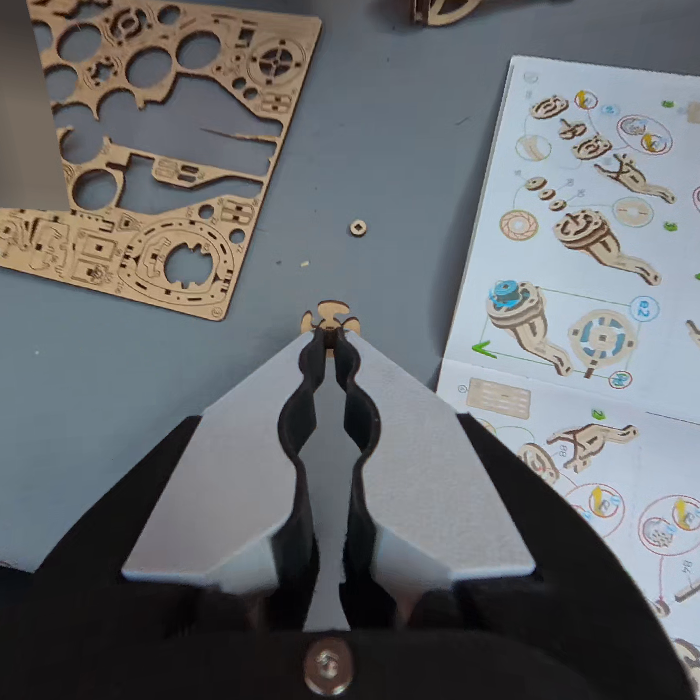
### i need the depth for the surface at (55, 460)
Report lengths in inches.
7.2 inches

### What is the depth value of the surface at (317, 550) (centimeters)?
16.5 centimeters

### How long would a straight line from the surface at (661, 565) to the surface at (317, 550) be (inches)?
4.9 inches

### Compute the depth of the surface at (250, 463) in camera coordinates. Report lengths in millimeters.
82 millimeters

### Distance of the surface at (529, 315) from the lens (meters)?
0.169 meters

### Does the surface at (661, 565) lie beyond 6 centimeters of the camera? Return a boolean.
true

